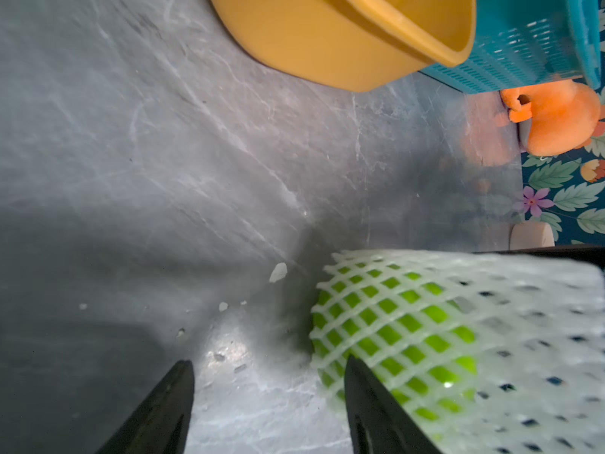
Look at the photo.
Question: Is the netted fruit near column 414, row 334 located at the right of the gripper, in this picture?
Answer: Yes

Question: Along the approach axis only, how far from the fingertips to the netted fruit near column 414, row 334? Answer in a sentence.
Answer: Measured along the approach axis, the fingertips are short of the netted fruit near column 414, row 334 by 0.6 in.

